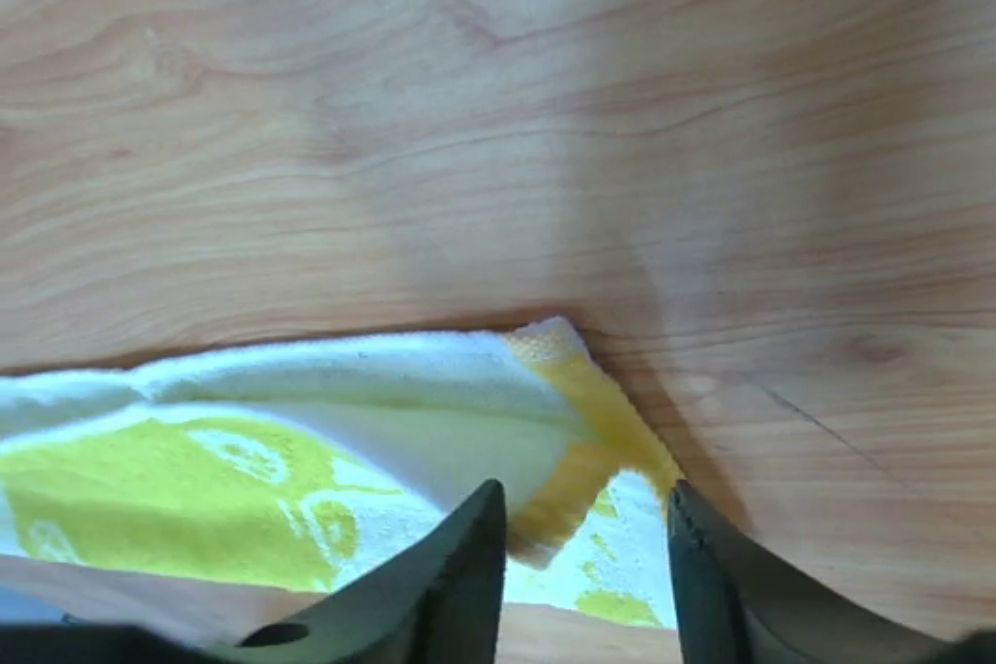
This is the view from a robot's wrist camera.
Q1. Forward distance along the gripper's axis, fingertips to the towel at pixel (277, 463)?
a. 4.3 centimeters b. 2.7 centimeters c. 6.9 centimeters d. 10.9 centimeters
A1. a.

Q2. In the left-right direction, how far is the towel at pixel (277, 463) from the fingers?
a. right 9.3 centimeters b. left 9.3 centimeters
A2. b.

